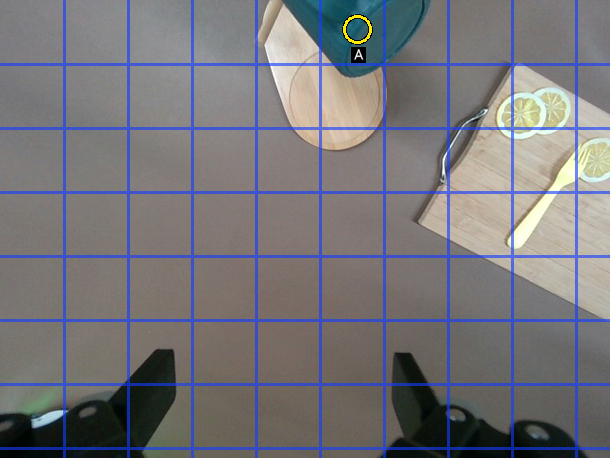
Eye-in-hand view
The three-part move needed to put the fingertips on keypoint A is 0.041 meters right, 0.181 meters up and 0.076 meters forward.
